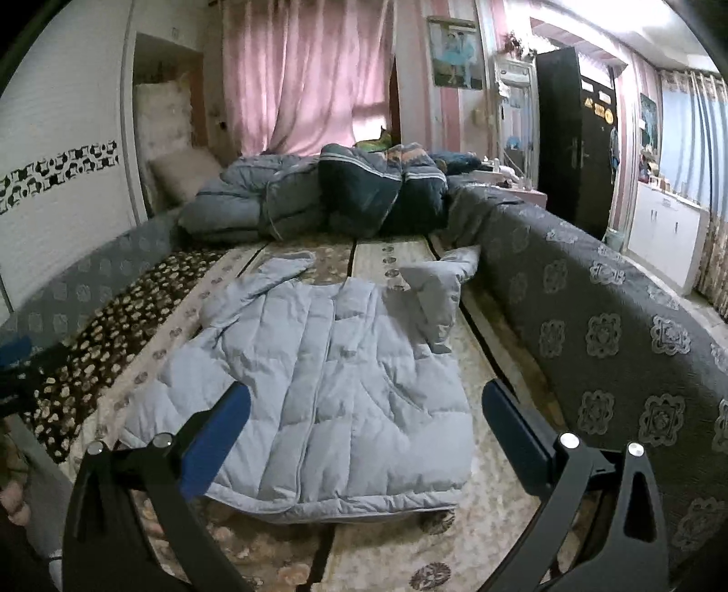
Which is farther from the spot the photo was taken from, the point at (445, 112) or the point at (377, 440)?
Probably the point at (445, 112).

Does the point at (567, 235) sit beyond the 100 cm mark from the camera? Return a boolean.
False

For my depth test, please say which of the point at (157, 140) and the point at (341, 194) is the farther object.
The farther one is the point at (157, 140).

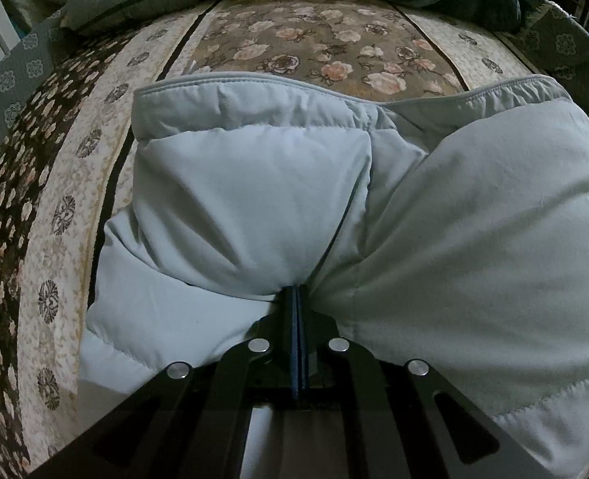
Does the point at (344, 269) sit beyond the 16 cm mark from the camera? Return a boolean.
False

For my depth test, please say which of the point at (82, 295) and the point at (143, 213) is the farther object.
The farther one is the point at (82, 295).

